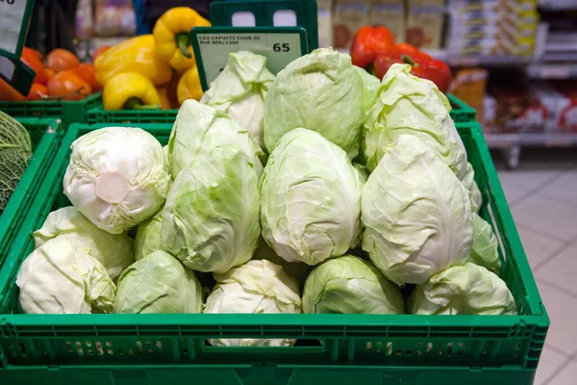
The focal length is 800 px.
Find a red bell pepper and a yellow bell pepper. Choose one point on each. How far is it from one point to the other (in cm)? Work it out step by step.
Red bell pepper: pixel (417, 65), depth ≈ 129.7 cm
Yellow bell pepper: pixel (134, 61), depth ≈ 132.1 cm
Difference across the image ≈ 46.4 cm
Depth difference = 132.1 - 129.7 = 2.4 cm
Distance = sqrt(difference across the image^2 + depth difference^2) = sqrt(46.4^2 + 2.4^2) = 46.5 cm
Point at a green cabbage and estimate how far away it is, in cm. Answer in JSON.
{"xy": [415, 214], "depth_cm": 89.1}
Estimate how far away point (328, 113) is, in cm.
99.6
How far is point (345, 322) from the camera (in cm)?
86.9
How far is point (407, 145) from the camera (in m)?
0.92
